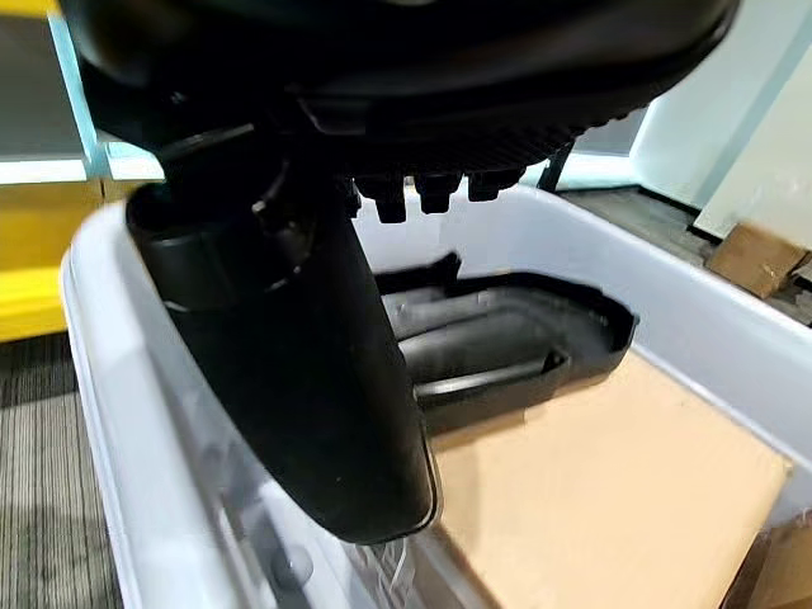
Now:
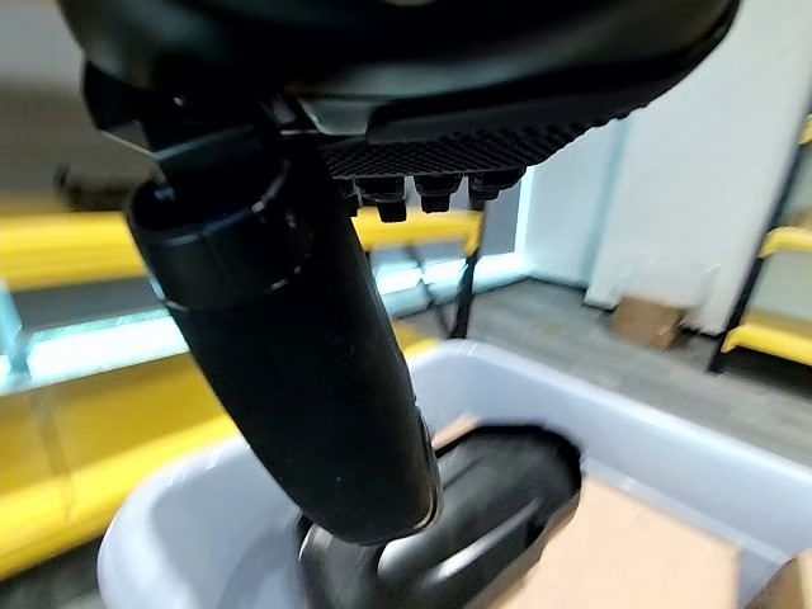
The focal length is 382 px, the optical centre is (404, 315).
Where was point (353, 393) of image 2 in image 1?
on the gripper
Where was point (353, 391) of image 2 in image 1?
on the gripper
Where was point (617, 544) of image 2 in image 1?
[647, 417]
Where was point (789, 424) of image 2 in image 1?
out of view
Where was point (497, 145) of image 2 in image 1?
on the gripper
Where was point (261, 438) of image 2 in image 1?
on the gripper
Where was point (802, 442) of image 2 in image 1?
out of view
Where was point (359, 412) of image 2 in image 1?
on the gripper
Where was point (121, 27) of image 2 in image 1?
on the gripper
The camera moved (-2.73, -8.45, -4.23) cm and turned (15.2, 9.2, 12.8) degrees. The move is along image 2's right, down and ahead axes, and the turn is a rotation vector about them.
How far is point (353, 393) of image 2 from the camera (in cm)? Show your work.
Match in image 1: it moves with the camera, so can't triangulate
Depth ~ 6.7 cm
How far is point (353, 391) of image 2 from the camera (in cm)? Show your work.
Match in image 1: it moves with the camera, so can't triangulate
Depth ~ 6.6 cm
